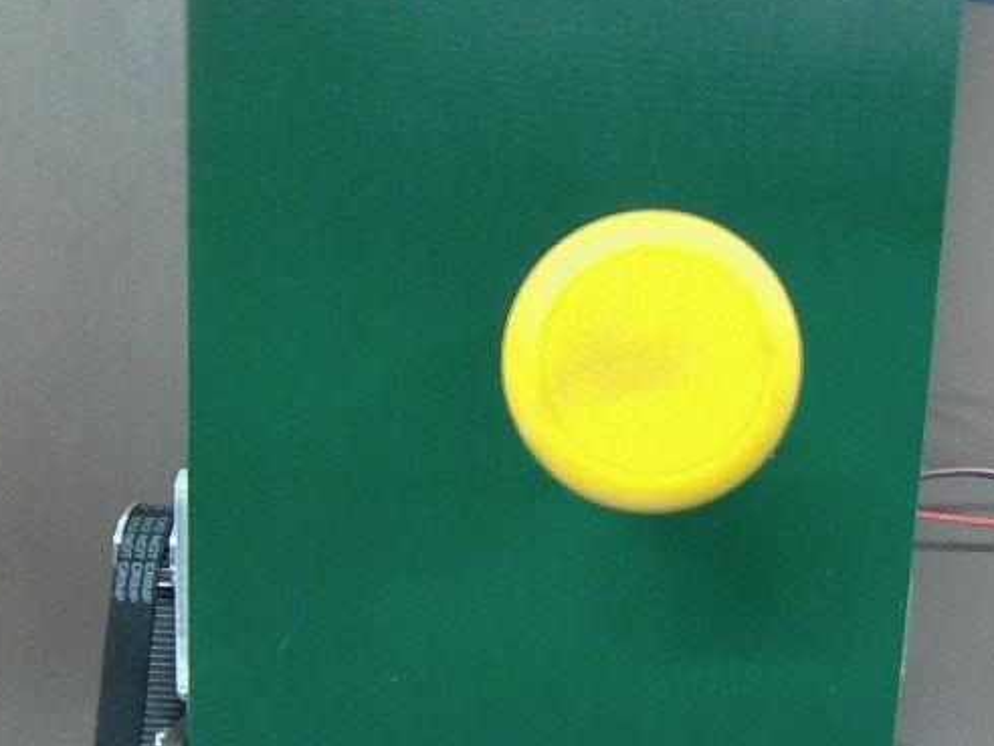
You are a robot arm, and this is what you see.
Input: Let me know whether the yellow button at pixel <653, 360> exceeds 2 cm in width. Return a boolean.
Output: True
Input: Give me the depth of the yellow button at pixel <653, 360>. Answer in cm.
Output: Around 14.9 cm.
